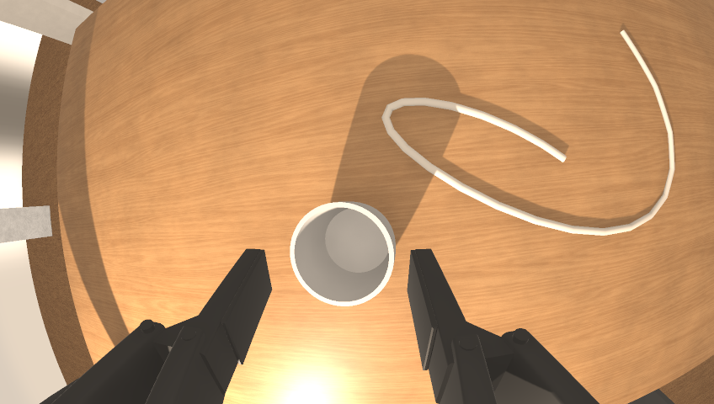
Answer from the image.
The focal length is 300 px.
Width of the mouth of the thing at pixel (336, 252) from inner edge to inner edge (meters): 0.06 meters
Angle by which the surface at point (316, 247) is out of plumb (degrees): 5 degrees
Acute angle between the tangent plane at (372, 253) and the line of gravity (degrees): 90 degrees
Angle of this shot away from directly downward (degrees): 11 degrees
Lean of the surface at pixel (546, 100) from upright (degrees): 90 degrees
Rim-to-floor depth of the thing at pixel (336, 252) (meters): 0.06 meters
